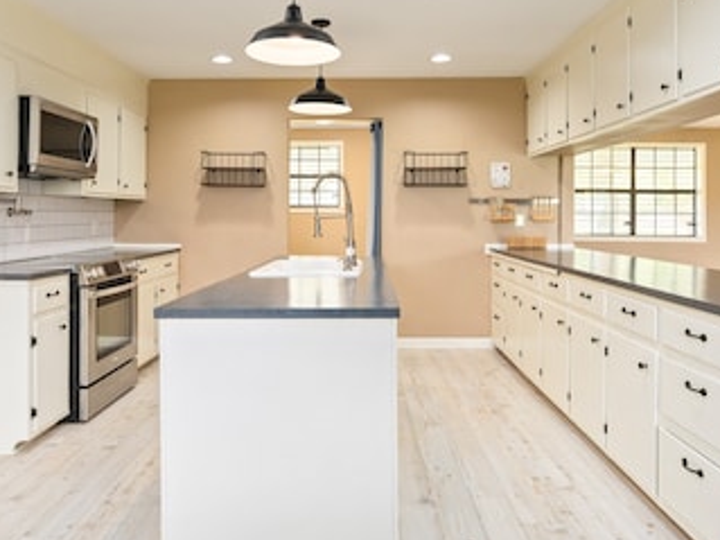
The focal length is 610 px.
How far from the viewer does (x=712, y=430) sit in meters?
2.09

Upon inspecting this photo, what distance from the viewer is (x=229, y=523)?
2.01 metres

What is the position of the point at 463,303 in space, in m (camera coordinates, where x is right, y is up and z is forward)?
(0.92, -0.28, 5.51)

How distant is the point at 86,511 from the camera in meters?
2.59

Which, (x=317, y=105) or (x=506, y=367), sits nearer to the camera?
(x=317, y=105)

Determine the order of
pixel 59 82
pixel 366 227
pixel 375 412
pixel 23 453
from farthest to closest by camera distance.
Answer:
pixel 366 227, pixel 59 82, pixel 23 453, pixel 375 412

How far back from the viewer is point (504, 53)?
4.55 metres

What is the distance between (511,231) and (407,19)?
2.39m

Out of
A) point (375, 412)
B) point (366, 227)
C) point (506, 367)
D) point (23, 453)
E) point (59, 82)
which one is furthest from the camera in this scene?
point (366, 227)

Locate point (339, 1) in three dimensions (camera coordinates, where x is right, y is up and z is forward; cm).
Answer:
(-12, 156, 338)

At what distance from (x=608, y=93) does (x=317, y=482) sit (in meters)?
2.85

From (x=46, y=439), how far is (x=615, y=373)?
295 cm

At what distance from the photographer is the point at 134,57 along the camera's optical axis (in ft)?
15.2

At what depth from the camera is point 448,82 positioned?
211 inches

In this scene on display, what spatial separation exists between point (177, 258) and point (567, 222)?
3510 millimetres

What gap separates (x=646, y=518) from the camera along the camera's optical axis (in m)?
2.56

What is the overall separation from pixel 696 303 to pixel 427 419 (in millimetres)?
1907

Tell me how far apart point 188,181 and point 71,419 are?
98.0 inches

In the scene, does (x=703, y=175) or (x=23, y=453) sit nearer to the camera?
(x=23, y=453)

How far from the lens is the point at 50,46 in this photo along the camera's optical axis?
3734 millimetres

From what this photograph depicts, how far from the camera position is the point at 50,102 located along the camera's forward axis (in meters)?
3.60

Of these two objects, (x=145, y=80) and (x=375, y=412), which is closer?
(x=375, y=412)

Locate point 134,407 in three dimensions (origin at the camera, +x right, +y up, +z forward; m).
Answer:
(-1.42, -0.85, 3.90)
